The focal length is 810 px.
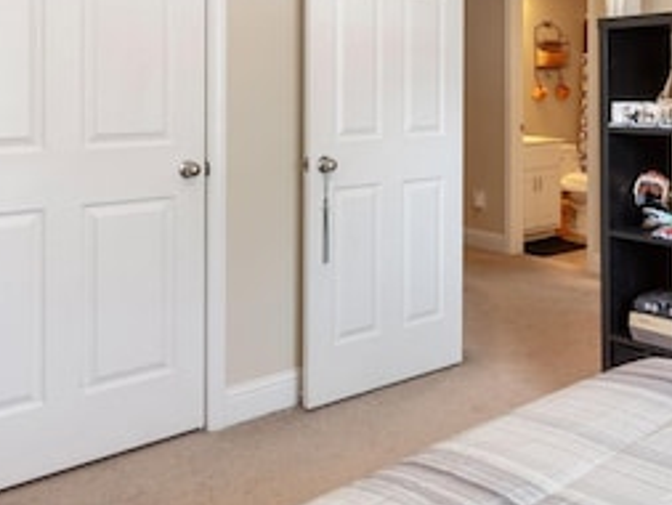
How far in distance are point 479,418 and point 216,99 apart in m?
1.52

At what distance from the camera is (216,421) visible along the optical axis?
320 cm

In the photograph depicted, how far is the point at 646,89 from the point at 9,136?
6.82 feet

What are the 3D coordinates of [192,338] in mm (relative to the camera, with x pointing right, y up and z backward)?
(-474, -288, -3121)

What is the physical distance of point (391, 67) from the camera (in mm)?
3266

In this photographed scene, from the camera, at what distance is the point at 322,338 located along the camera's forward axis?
3284 mm

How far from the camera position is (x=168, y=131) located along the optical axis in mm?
2942

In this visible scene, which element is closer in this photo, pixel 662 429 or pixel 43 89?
pixel 662 429

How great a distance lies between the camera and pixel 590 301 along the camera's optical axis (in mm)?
4539

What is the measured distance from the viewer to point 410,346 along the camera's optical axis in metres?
3.52

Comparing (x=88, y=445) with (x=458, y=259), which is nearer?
(x=88, y=445)

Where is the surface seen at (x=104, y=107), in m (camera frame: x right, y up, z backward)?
(-0.72, 0.48, -2.82)

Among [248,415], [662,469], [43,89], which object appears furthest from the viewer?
[248,415]

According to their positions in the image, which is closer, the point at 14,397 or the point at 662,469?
the point at 662,469

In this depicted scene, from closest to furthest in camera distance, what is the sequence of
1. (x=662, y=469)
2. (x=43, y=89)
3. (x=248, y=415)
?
(x=662, y=469) < (x=43, y=89) < (x=248, y=415)

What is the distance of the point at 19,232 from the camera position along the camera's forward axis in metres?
2.75

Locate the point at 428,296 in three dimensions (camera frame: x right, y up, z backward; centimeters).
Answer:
(42, -18, -354)

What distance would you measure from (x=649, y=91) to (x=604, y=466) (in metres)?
1.96

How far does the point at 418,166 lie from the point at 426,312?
24.8 inches

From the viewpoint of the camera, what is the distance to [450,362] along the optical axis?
12.0ft

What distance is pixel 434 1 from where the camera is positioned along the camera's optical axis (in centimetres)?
332

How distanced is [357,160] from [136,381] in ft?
3.58

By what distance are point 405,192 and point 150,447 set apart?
1302mm
